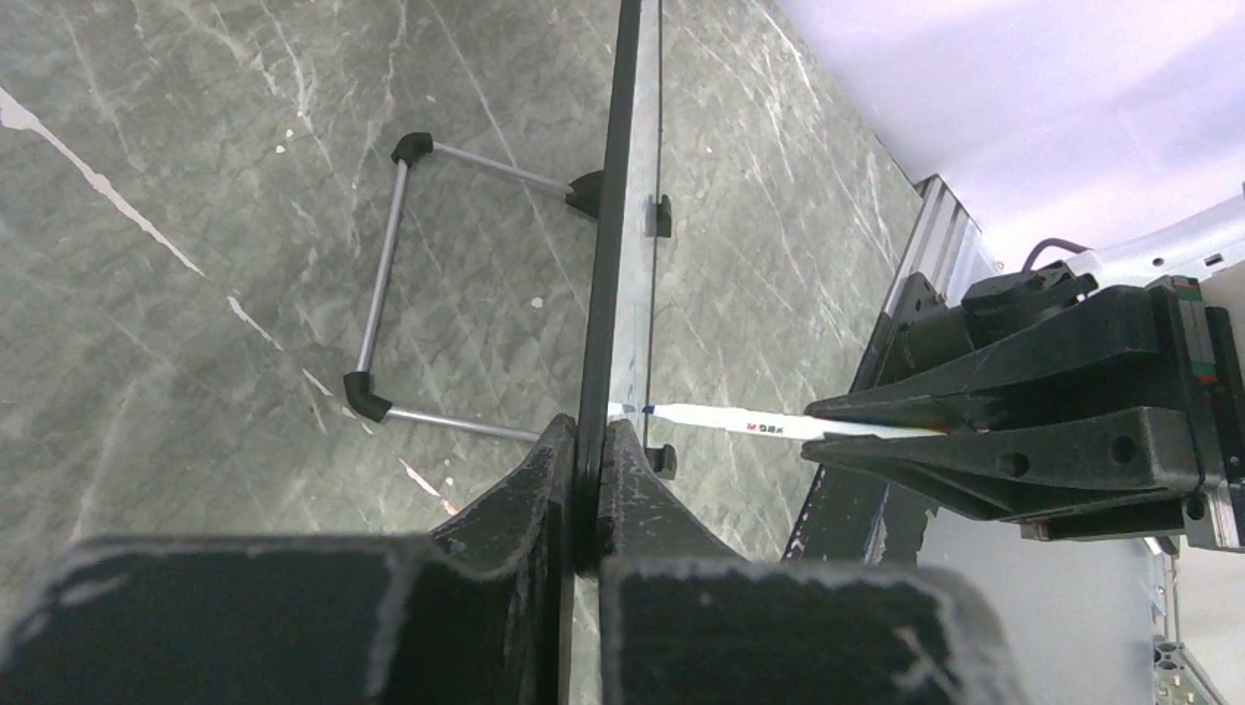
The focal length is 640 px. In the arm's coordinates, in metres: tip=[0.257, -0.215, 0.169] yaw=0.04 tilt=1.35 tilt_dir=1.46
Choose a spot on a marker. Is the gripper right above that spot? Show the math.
Marker: at (737, 419)
Spot straight below the gripper: (396, 521)
Error right in the image ≈ 0.097 m
Error up in the image ≈ 0.035 m
Image right, in the arm's axes = (cos(yaw), sin(yaw)) = (cos(0.04), sin(0.04)) = (0.999, 0.040)
Image up, in the arm's axes = (-sin(yaw), cos(yaw)) = (-0.040, 0.999)
Move = error right × image right + error up × image up = 0.097 × (0.999, 0.040) + 0.035 × (-0.040, 0.999) = (0.096, 0.039) m
New position = tip + move = (0.257, -0.215) + (0.096, 0.039) = (0.353, -0.176) m
Distance to move = √(0.096² + 0.039²) = 0.104 m
Lined up (within 0.02 m)? 0.104 ≥ 0.02, so no
